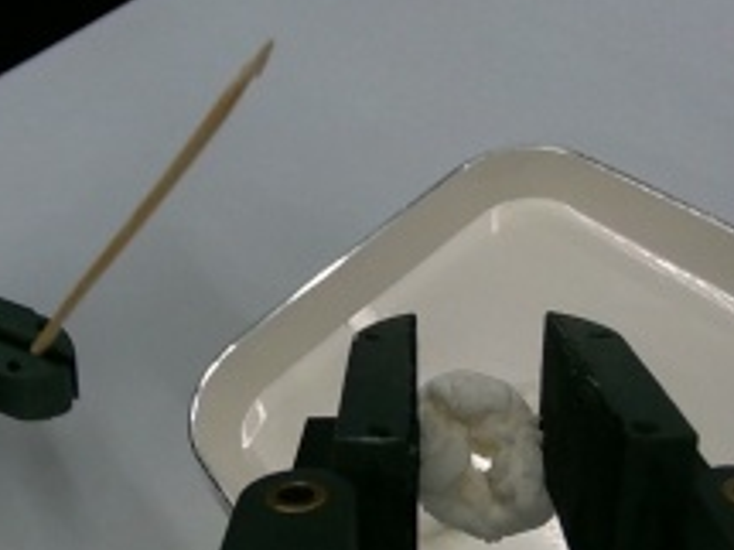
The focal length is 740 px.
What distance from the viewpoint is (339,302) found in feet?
0.793

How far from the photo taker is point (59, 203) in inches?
13.98

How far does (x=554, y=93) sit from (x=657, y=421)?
244 millimetres

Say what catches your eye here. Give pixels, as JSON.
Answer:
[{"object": "skewer", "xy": [158, 189]}]

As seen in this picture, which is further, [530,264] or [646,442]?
[530,264]

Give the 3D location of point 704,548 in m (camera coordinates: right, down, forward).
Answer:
(0.030, 0.024, 0.061)

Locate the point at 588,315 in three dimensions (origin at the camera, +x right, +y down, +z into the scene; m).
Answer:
(0.066, 0.012, 0.215)

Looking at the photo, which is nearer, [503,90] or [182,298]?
[182,298]

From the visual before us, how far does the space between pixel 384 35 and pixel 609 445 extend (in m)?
0.323

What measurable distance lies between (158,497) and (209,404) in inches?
1.29

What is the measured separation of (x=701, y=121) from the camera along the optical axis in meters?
0.257

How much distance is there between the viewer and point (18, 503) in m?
0.240

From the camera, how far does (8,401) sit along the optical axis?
0.182m

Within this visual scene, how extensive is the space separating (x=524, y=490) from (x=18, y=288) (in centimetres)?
28.5

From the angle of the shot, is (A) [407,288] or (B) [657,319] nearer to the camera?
(B) [657,319]

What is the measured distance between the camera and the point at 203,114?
0.371 metres

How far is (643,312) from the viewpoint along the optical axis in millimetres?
209

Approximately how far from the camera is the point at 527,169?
9.83 inches
